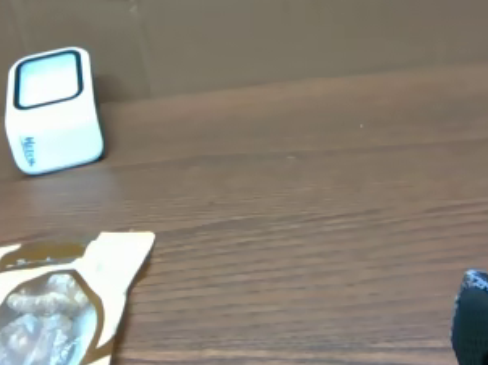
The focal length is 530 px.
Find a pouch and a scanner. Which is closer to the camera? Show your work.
Pouch: pixel (49, 304), depth ≈ 32.7 cm
Scanner: pixel (57, 110), depth ≈ 52.0 cm
Compare the depths: 32.7 < 52.0
Closer: pouch
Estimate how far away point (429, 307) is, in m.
0.31
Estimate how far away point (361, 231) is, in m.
0.38
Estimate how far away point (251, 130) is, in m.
0.54
